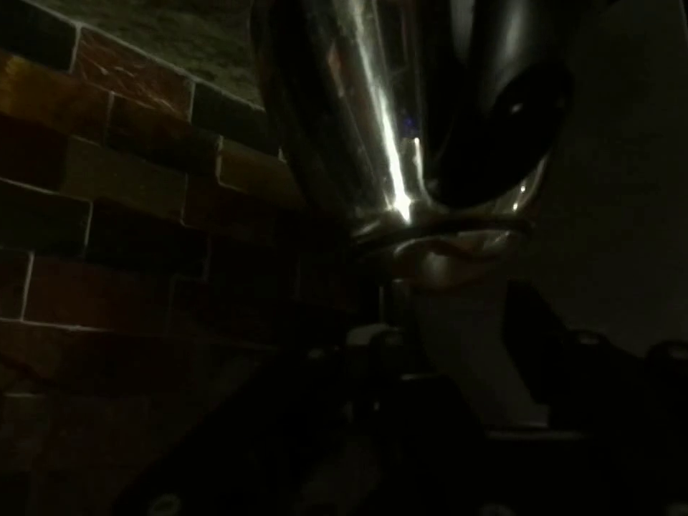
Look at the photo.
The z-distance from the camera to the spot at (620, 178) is 0.341 meters.
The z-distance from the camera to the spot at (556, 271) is 0.368 meters.
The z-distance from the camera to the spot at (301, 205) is 0.550 meters.
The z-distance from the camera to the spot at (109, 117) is 0.428 meters.
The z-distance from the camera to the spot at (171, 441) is 0.412 meters.
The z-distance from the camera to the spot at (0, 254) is 0.359 meters.
